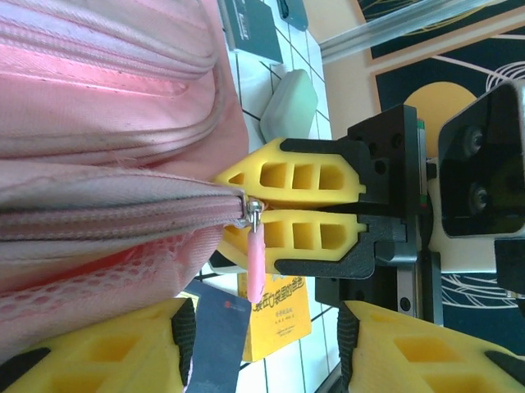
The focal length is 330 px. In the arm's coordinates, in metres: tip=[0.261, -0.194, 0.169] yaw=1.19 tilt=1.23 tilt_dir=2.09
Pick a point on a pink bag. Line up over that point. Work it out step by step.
Pink bag: pixel (68, 253)
Going straight down, the gripper lands at: (4, 317)
Error right in the image ≈ -0.049 m, after correcting for the viewing angle (in raw pixels, the point is right of the landing spot)
Error up in the image ≈ 0.012 m
Image right, in the arm's axes = (cos(yaw), sin(yaw)) = (cos(1.19), sin(1.19)) = (0.372, 0.928)
Image up, in the arm's axes = (-sin(yaw), cos(yaw)) = (-0.928, 0.372)
Move = error right × image right + error up × image up = -0.049 × (0.372, 0.928) + 0.012 × (-0.928, 0.372) = (-0.029, -0.041) m
Target = tip + move = (0.261, -0.194) + (-0.029, -0.041) = (0.232, -0.235) m
Distance to move = √((-0.029)² + (-0.041)²) = 0.050 m
Lined up before the move (within 0.02 m)? 0.050 ≥ 0.02, so no
